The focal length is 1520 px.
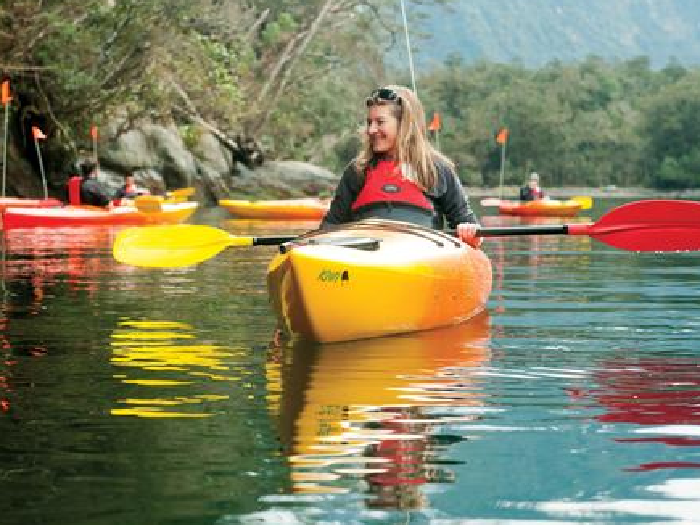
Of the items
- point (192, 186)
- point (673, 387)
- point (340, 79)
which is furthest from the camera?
point (340, 79)

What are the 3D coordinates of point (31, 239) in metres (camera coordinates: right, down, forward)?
(-3.61, -0.26, 17.09)

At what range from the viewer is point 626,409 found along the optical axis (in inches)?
199

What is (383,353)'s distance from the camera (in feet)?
22.1

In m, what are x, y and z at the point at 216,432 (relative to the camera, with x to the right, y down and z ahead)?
(-0.40, 0.51, 4.59)

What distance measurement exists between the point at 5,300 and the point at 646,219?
12.7ft

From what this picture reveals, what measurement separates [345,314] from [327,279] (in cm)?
24

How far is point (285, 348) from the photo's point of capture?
691 centimetres

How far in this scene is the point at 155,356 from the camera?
6.54 meters

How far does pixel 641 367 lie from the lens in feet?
20.4

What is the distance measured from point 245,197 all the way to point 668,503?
36108 mm

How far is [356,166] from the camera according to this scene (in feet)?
25.4

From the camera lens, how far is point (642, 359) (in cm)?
652

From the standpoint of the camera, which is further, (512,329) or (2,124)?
(2,124)

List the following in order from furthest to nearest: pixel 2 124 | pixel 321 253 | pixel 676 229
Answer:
pixel 2 124 > pixel 676 229 > pixel 321 253

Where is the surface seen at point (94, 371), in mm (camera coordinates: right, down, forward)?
(-1021, 434, 6031)

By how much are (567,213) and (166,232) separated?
21178 millimetres

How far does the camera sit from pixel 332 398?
5.37 meters

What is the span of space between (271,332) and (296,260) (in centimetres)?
103

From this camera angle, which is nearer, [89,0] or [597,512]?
[597,512]

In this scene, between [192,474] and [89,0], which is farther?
[89,0]

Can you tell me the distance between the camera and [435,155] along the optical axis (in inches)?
316

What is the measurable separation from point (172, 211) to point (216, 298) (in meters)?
13.3
